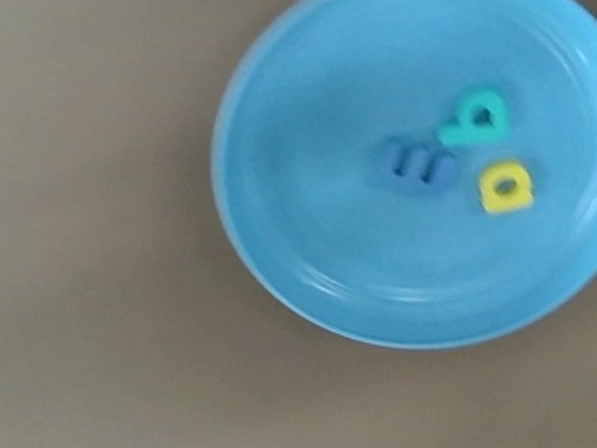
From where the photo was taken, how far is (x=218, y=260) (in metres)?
0.38

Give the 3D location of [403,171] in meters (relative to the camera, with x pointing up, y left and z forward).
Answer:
(0.026, -0.051, 0.342)

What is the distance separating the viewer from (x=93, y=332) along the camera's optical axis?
1.342 ft

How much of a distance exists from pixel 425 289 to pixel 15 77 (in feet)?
0.76

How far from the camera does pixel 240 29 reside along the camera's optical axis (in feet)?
1.06

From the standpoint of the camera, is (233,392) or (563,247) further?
(233,392)

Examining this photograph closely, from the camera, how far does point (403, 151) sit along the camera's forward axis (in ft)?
1.11

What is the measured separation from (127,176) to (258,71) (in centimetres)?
9.6

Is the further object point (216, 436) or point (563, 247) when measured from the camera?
point (216, 436)

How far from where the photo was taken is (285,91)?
32.5 cm

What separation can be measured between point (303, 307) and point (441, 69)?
13.7 centimetres

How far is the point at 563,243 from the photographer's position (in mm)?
348

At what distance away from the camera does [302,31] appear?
30.5cm

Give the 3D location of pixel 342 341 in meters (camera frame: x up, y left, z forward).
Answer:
(-0.067, -0.025, 0.402)

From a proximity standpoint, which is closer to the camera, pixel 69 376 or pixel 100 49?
pixel 100 49

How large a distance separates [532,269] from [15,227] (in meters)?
0.27

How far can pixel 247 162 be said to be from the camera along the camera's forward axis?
336mm

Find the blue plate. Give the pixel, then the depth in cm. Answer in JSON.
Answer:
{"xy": [314, 122], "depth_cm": 33.4}
